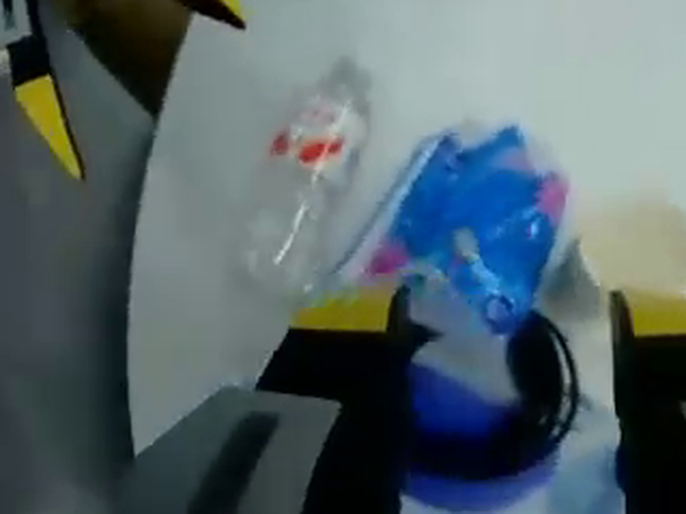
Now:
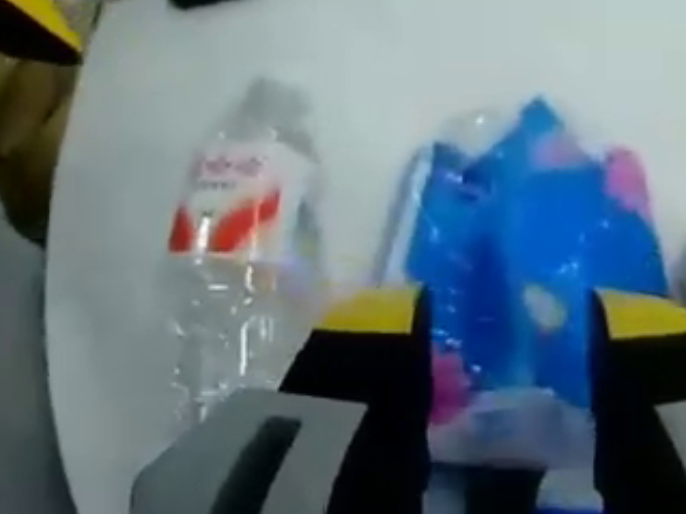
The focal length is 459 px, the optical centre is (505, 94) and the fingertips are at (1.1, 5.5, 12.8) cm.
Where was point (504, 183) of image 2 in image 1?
[471, 168]
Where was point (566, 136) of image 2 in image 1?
[524, 154]
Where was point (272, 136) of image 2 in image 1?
[346, 100]
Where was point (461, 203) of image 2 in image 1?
[444, 173]
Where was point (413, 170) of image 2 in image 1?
[426, 146]
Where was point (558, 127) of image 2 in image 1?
[520, 147]
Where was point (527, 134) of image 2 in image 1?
[499, 145]
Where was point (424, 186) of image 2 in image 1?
[430, 156]
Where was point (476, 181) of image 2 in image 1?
[461, 162]
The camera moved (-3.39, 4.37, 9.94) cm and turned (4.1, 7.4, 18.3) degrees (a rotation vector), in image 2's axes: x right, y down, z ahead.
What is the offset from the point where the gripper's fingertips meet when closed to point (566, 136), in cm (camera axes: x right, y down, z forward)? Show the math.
In image 1: (524, 154)
Lens distortion: small
With the camera's turn undone = (524, 154) rotated by (-4.1, -7.4, -18.3) degrees = (489, 188)
Shift in x = 489 − 566 = -77 px
Pixels from centre = 489 − 505 = -16 px
Depth = (focal length × move right − pixels from centre × move ahead) ÷ shift = (459 × (-3.39) − (-16) × 9.94) ÷ (-77) = (-1556.01 − (-159.04)) ÷ (-77) = -1396.97 ÷ (-77) = 18.1 cm
Right of the camera = (x − centre x) × depth ÷ focal length = (566 − 505) × 18.1 ÷ 459 = 2.4 cm
Down from the camera = (y − centre y) × depth ÷ focal length = (136 − 94) × 18.1 ÷ 459 = 1.7 cm
Offset = (right, down, depth) − fingertips = (2.4, 1.7, 18.1) − (1.1, 5.5, 12.8) = (1.3, -3.8, 5.3) cm
Between the fingers? no
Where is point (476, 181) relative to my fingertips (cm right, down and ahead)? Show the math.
In image 1: (461, 162)
Lens distortion: small
With the camera's turn undone = (461, 162) rotated by (-4.1, -7.4, -18.3) degrees = (430, 217)
Shift in x = 430 − 476 = -46 px
Pixels from centre = 430 − 505 = -75 px
Depth = (focal length × move right − pixels from centre × move ahead) ÷ shift = (459 × (-3.39) − (-75) × 9.94) ÷ (-46) = (-1556.01 − (-745.5)) ÷ (-46) = -810.51 ÷ (-46) = 17.6 cm
Right of the camera = (x − centre x) × depth ÷ focal length = (476 − 505) × 17.6 ÷ 459 = -1.1 cm
Down from the camera = (y − centre y) × depth ÷ focal length = (181 − 94) × 17.6 ÷ 459 = 3.3 cm
Offset = (right, down, depth) − fingertips = (-1.1, 3.3, 17.6) − (1.1, 5.5, 12.8) = (-2.2, -2.2, 4.8) cm
Between the fingers? no
